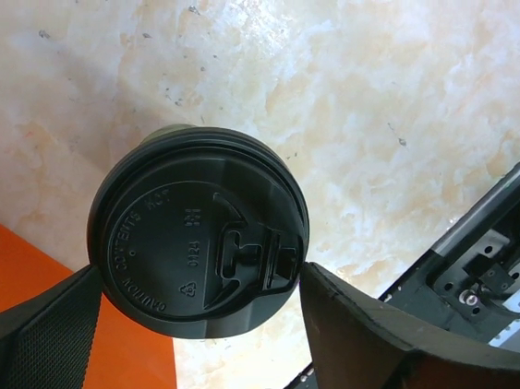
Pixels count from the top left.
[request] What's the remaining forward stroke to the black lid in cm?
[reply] 1 cm
